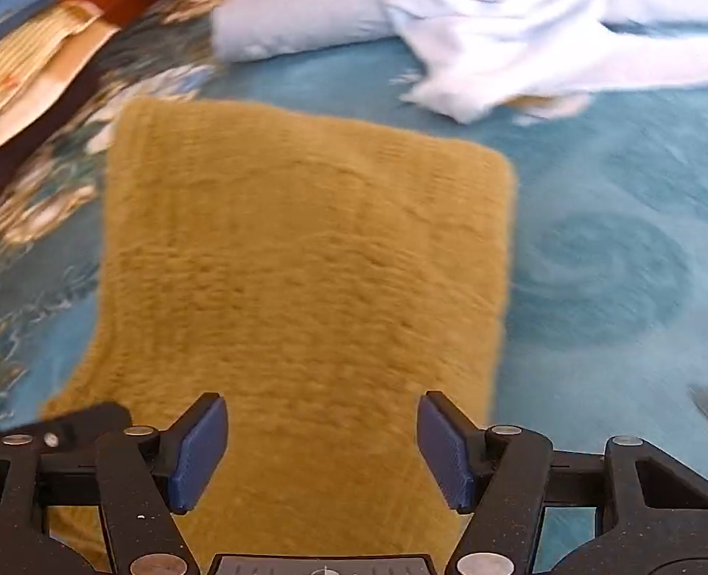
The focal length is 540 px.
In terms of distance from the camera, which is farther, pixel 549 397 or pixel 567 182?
pixel 567 182

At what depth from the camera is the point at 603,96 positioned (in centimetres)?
38.2

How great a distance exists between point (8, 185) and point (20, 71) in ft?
0.538

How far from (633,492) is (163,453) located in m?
0.078

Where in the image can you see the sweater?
[300,247]

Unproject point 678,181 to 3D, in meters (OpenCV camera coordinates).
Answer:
(0.204, -0.065, 0.298)

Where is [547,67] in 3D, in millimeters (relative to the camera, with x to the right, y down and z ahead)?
(156, -174, 396)

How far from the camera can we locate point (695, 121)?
328mm

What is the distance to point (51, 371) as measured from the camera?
0.358m

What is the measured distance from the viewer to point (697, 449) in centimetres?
19.4

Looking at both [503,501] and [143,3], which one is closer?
[503,501]

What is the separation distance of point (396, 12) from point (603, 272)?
1.120ft

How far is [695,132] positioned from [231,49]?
507 millimetres

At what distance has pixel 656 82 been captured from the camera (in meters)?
0.369

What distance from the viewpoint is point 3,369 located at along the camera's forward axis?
0.378 metres

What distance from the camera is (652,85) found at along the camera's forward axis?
1.211 feet

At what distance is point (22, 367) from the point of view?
372mm

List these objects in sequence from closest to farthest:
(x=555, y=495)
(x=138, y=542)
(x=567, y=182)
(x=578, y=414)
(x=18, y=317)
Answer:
(x=138, y=542) < (x=555, y=495) < (x=578, y=414) < (x=567, y=182) < (x=18, y=317)
